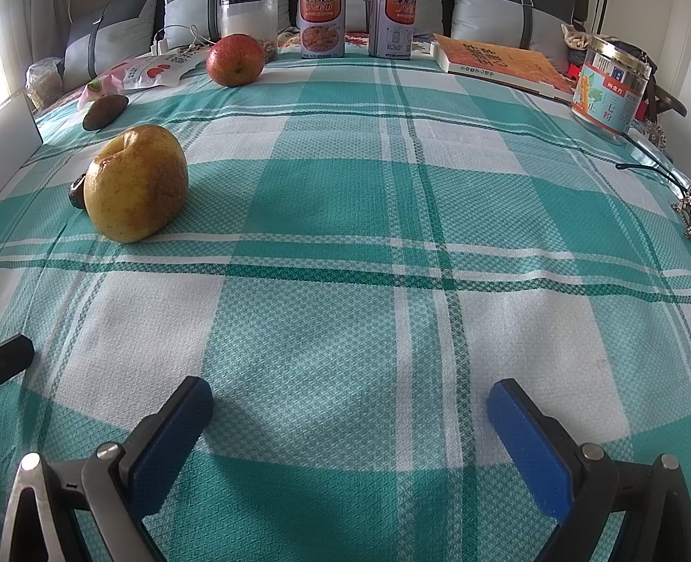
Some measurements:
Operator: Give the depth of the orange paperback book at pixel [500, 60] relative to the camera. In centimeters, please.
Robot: 36.2
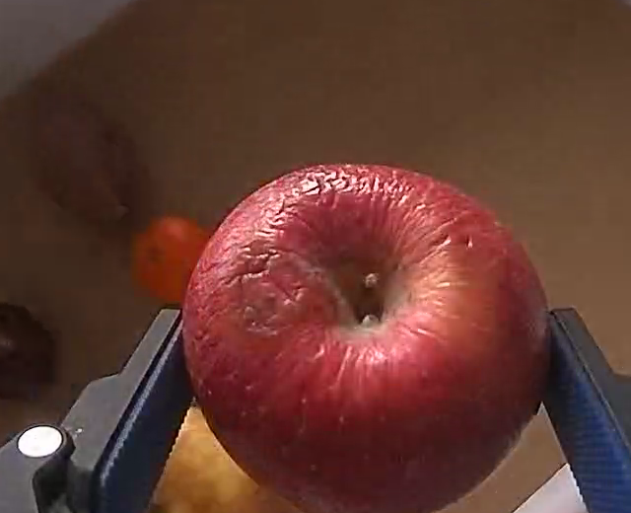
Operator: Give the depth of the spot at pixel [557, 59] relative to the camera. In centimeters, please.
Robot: 24.2
